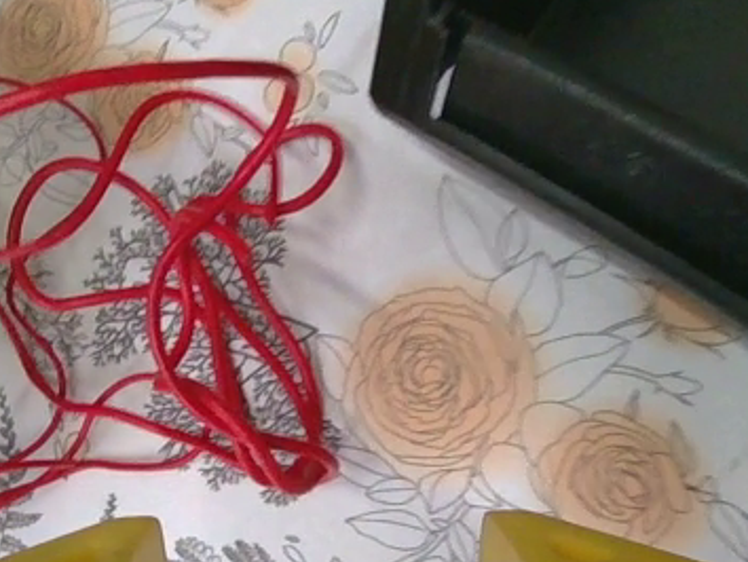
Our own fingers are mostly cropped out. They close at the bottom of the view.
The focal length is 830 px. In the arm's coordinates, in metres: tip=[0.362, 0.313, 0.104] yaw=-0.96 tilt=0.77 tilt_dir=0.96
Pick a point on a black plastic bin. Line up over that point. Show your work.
Black plastic bin: pixel (683, 1)
Where the gripper would land: (448, 512)
Error right in the image ~ 0.058 m
Error up in the image ~ 0.104 m
Image right, in the arm's axes = (cos(yaw), sin(yaw)) = (cos(-0.96), sin(-0.96)) = (0.574, -0.819)
Image up, in the arm's axes = (-sin(yaw), cos(yaw)) = (0.819, 0.574)
Move = error right * image right + error up * image up = 0.058 * (0.574, -0.819) + 0.104 * (0.819, 0.574) = (0.118, 0.012) m
Target = tip + move = (0.362, 0.313) + (0.118, 0.012) = (0.480, 0.325) m
Length of the move = sqrt(0.118**2 + 0.012**2) = 0.119 m
Lined up before moving (within 0.02 m)? 0.119 >= 0.02, so no
